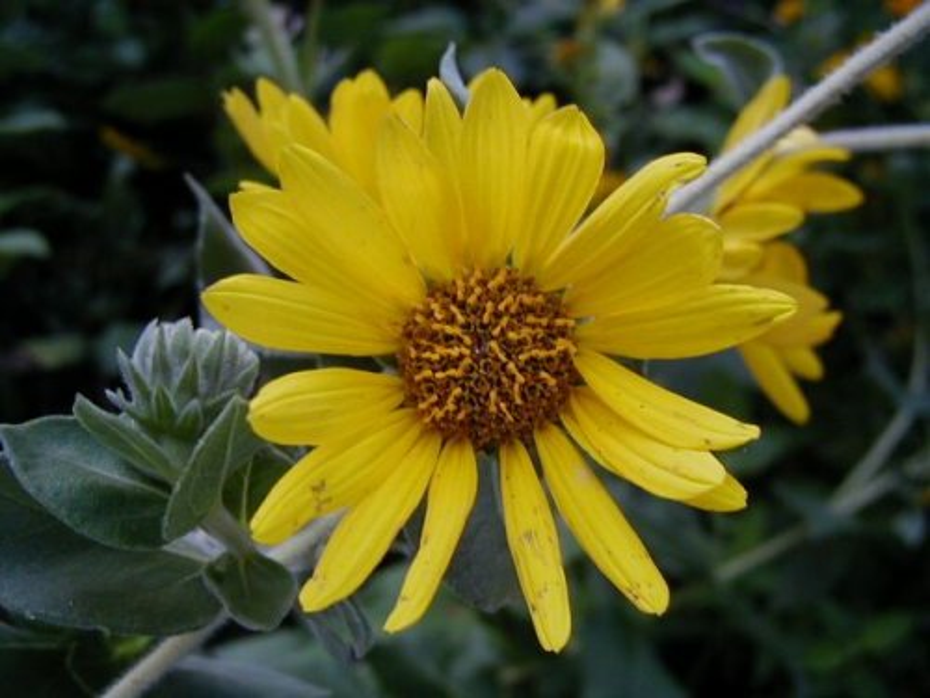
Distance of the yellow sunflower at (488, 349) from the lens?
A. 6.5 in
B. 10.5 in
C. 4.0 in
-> B. 10.5 in
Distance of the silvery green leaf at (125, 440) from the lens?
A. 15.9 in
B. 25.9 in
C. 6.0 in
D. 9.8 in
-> D. 9.8 in
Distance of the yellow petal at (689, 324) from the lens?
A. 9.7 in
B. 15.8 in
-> A. 9.7 in
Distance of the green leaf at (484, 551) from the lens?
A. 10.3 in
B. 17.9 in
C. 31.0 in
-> A. 10.3 in
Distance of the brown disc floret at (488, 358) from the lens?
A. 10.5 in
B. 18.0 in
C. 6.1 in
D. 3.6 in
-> A. 10.5 in
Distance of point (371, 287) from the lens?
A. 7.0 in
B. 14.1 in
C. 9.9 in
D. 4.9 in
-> C. 9.9 in
